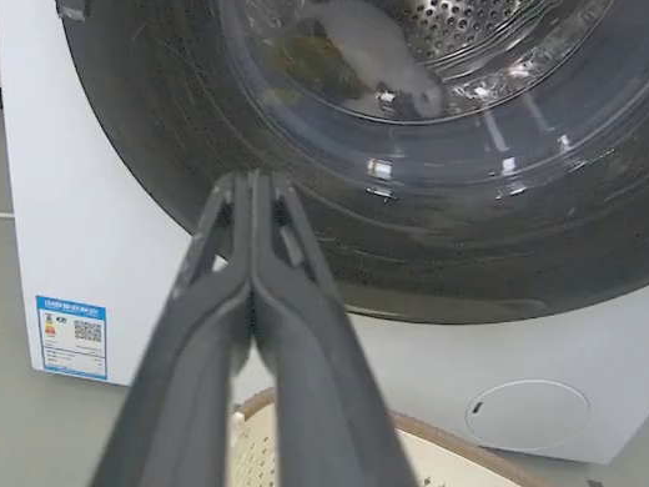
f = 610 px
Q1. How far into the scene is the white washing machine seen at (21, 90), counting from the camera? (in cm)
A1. about 42.4 cm

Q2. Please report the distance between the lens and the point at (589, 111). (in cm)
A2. about 45.1 cm

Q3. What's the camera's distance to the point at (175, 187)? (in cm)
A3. about 43.7 cm

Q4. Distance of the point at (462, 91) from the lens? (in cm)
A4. about 45.5 cm

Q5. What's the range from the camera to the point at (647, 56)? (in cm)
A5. about 41.8 cm

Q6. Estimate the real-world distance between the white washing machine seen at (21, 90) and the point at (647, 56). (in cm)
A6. about 44.2 cm

